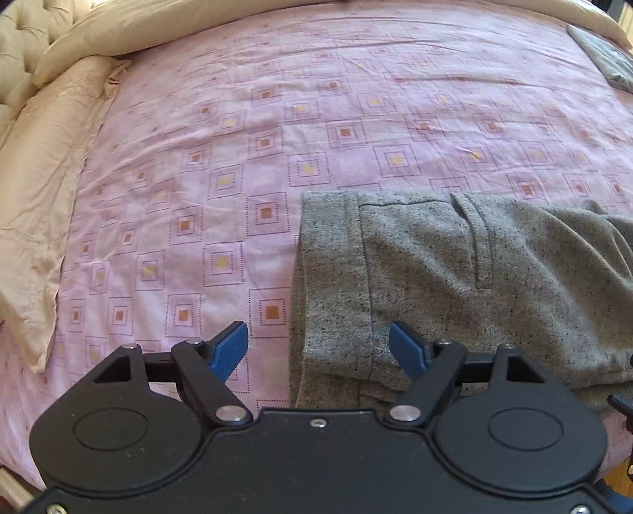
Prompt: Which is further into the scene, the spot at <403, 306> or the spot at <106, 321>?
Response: the spot at <106, 321>

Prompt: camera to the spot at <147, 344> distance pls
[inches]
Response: about 9.1 inches

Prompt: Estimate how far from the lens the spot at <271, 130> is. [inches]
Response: about 11.7 inches

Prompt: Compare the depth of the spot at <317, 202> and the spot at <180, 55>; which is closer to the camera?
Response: the spot at <317, 202>

